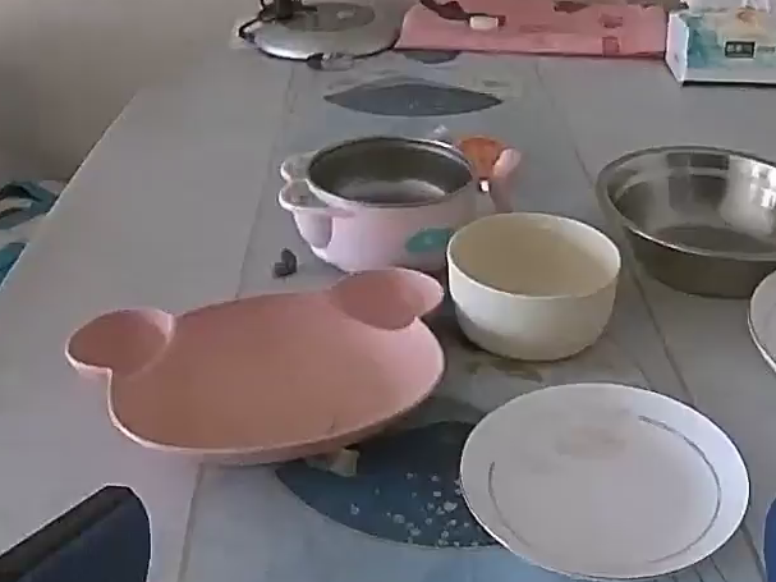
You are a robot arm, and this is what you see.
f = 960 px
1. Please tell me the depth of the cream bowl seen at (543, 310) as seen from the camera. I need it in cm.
It's roughly 57.1 cm from the lens.
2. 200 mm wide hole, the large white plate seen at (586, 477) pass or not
Yes
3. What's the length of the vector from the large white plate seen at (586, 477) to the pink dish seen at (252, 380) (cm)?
It comes to 20.7 cm.
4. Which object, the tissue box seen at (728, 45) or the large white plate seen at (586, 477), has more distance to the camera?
The tissue box.
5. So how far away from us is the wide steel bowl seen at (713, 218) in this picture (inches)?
Maybe 29.8 in.
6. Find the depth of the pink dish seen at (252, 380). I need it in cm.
Roughly 56.5 cm.
